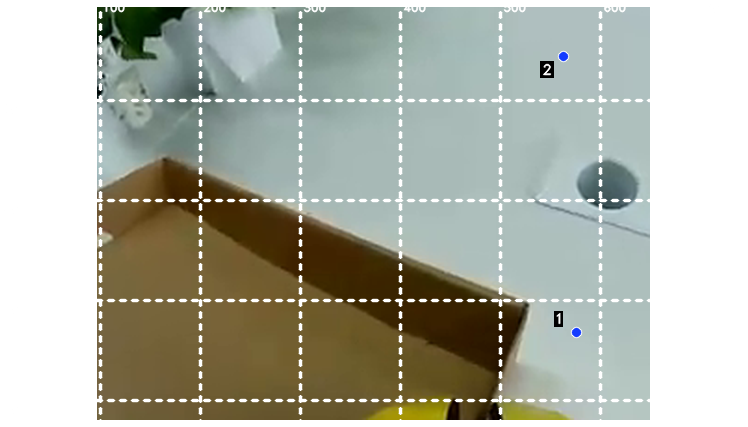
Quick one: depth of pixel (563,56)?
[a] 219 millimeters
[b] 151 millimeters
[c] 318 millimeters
c
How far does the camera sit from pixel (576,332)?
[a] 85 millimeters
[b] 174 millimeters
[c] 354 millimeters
b
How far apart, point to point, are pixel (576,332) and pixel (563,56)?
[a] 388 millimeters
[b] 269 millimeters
b
